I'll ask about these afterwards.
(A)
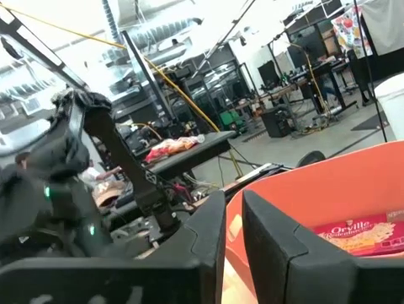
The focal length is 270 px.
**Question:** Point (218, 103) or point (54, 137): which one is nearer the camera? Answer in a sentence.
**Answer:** Of point (218, 103) and point (54, 137), the one in front from the camera's view is point (54, 137).

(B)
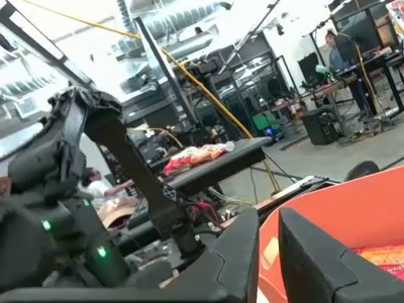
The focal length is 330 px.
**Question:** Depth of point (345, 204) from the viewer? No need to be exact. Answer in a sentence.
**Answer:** In camera coordinates, point (345, 204) has a depth of 0.4 metres.

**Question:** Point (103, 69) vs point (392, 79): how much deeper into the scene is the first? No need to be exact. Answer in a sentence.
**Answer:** The additional distance from the camera to point (103, 69), beyond point (392, 79), is 1.0 metres.

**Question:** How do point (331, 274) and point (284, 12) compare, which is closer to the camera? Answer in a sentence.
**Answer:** From the camera's viewpoint, the closer of point (331, 274) and point (284, 12) is point (331, 274).

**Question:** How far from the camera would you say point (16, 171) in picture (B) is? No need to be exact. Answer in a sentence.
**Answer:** Point (16, 171) in picture (B) sits 0.4 metres from the camera.

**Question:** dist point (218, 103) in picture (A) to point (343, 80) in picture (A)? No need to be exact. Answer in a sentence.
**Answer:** From point (218, 103) in picture (A) to point (343, 80) in picture (A) it is 2.1 metres.

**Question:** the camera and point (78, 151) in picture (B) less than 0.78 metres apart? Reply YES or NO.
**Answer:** YES.

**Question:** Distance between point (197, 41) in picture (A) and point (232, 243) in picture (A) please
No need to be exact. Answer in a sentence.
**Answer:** The estimated distance from point (232, 243) in picture (A) to point (197, 41) in picture (A) is 4.8 metres.

